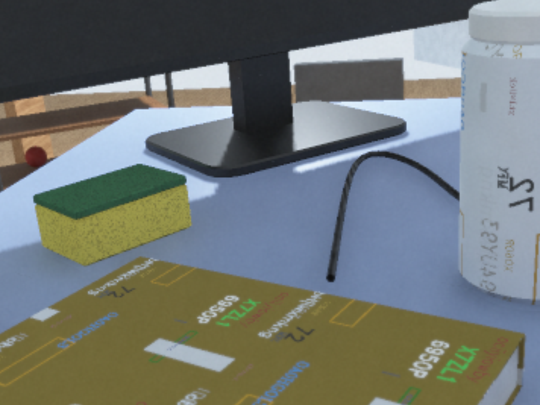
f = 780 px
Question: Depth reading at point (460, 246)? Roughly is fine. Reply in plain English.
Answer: The range from the camera to point (460, 246) is 43 centimeters.

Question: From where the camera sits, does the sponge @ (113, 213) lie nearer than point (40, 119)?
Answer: Yes

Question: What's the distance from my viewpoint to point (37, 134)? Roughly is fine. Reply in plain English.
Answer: The image puts point (37, 134) at a depth of 219 centimeters.

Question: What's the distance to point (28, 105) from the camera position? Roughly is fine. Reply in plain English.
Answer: Point (28, 105) sits 278 centimeters from the camera.

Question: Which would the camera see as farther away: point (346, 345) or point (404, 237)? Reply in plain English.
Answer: Ranking point (346, 345) and point (404, 237) by depth, the farther comes out as point (404, 237).

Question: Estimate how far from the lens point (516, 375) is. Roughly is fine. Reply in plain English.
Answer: The distance from the camera to point (516, 375) is 33 centimeters.

